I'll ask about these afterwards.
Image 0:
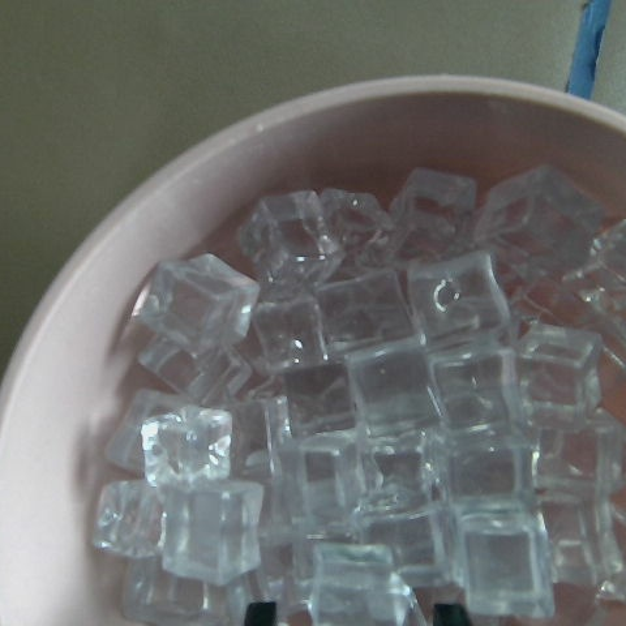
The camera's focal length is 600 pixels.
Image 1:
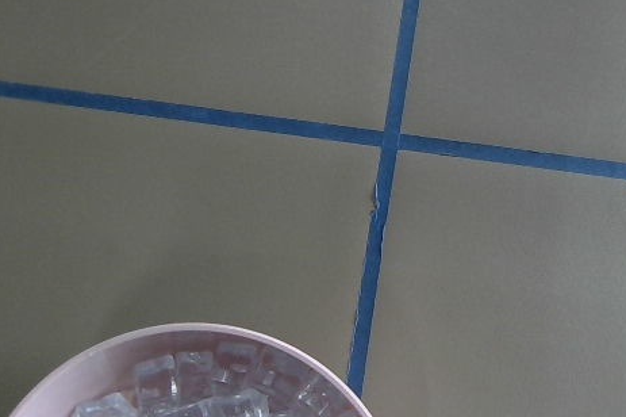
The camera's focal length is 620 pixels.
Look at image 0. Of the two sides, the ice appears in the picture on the right.
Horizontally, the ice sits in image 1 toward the left.
